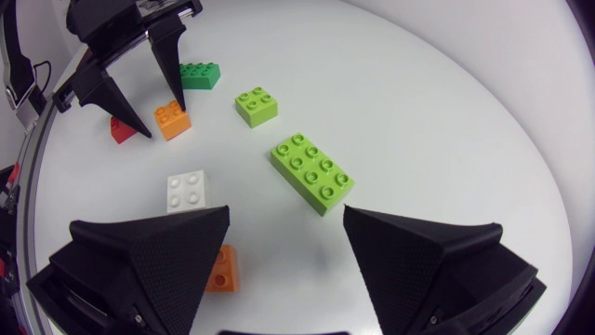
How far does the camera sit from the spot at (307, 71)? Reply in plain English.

About 266mm from the camera.

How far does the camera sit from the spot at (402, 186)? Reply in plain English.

About 171mm from the camera.

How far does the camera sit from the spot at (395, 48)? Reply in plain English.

About 341mm from the camera.

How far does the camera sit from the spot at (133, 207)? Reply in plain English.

About 150mm from the camera.

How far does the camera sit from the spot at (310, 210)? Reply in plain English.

About 159mm from the camera.

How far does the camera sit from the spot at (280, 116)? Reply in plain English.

About 215mm from the camera.

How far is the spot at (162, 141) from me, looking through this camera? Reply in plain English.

The camera is 193mm from the spot at (162, 141).

